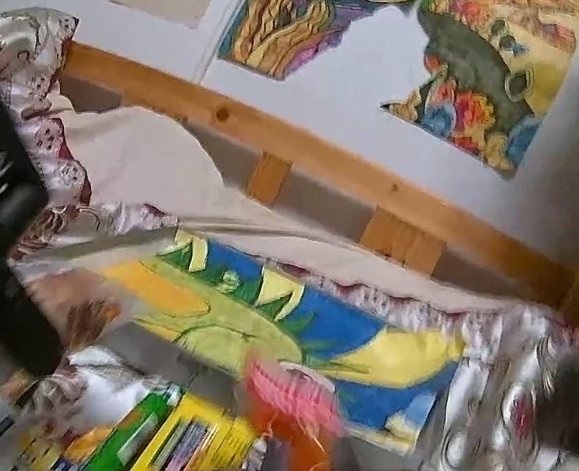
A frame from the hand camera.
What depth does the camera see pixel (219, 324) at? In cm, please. 47.9 cm from the camera.
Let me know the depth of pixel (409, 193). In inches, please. I'd say 29.5 in.
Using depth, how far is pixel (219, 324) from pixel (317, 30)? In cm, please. 54.8 cm or so.
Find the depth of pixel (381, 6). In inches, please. Close to 31.0 in.
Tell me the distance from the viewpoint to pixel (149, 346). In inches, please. Around 13.8 in.
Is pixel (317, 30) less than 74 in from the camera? Yes
